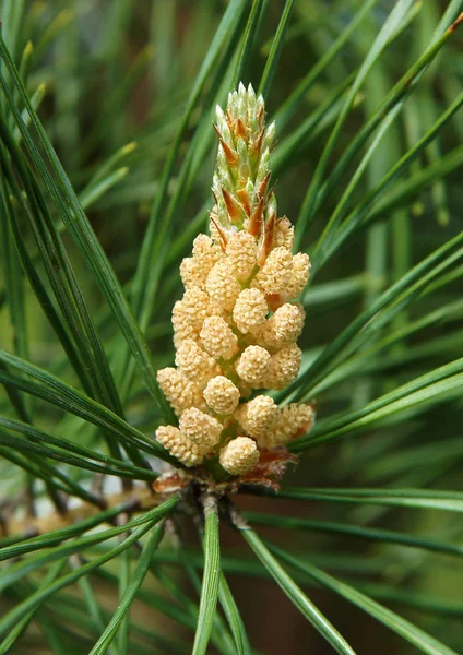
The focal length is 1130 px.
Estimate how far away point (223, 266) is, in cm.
14.4
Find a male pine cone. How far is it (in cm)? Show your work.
Pixel: (238, 310)
Edges: (228, 471), (251, 87)
Size in the image = √((251 - 228)² + (471 - 87)²) = 385 px
True size ≈ 5.0 cm
Distance from the camera = focal length · true size / size in the image = 1130 · 5.0 / 385 = 14.7 cm
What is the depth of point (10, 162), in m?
0.143
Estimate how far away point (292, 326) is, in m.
0.146
